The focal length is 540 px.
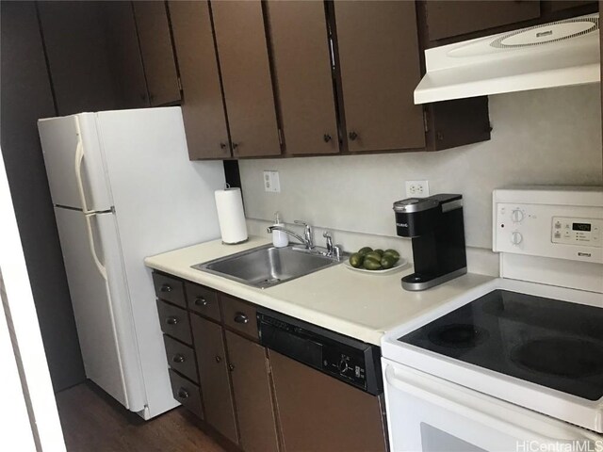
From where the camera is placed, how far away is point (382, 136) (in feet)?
5.90

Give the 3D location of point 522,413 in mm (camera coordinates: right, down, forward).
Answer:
(487, 414, 1196)

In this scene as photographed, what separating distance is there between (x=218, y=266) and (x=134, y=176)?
0.66m

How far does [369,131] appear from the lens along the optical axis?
184 centimetres

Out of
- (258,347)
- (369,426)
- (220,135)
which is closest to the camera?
(369,426)

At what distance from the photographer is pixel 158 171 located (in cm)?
288

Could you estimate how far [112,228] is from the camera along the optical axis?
9.04 ft

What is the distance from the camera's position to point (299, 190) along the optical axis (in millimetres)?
2715

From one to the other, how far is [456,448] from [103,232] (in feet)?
6.59

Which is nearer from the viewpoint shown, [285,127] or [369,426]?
[369,426]

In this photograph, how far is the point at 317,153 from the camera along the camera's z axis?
209cm

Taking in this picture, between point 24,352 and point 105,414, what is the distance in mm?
2921

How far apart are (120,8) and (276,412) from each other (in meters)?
2.45

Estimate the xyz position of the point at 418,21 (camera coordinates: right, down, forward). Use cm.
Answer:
(35, -60, 160)

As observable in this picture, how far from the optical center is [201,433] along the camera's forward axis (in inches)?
112

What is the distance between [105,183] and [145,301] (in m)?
0.65

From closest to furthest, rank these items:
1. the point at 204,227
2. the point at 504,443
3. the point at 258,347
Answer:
1. the point at 504,443
2. the point at 258,347
3. the point at 204,227

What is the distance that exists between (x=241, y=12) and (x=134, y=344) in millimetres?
1748

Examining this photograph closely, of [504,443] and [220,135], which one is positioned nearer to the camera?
[504,443]

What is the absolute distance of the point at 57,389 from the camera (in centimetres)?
349

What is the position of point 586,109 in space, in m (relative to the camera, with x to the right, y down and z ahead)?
(0.81, -0.33, 1.54)

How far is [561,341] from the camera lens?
1.42m

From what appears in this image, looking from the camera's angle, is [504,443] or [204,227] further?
[204,227]
